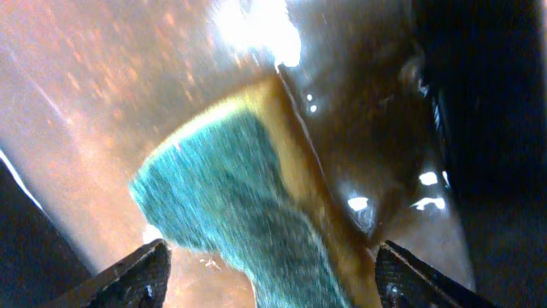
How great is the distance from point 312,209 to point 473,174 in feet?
0.175

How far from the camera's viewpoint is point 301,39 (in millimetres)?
83

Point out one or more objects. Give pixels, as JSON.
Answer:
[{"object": "green-and-yellow sponge", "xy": [231, 205]}]

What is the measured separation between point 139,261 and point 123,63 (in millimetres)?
67

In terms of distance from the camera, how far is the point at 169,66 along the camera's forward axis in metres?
0.095

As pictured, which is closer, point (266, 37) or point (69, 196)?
point (266, 37)

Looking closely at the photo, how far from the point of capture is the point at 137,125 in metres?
0.107

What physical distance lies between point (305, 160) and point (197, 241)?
2.40 inches

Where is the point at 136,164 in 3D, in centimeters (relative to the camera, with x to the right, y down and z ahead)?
(-5.5, 0.5, 11.4)

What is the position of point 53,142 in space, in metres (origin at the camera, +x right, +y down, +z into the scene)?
(-0.093, -0.004, 0.118)

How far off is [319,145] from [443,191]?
44 millimetres

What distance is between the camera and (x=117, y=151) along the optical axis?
4.46 inches

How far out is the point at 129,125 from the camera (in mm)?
107

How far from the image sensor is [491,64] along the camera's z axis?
0.076 meters

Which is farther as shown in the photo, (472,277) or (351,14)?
(472,277)

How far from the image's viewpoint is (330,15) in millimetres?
79

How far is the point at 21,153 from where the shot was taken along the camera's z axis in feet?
0.405

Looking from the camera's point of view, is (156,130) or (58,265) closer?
(156,130)
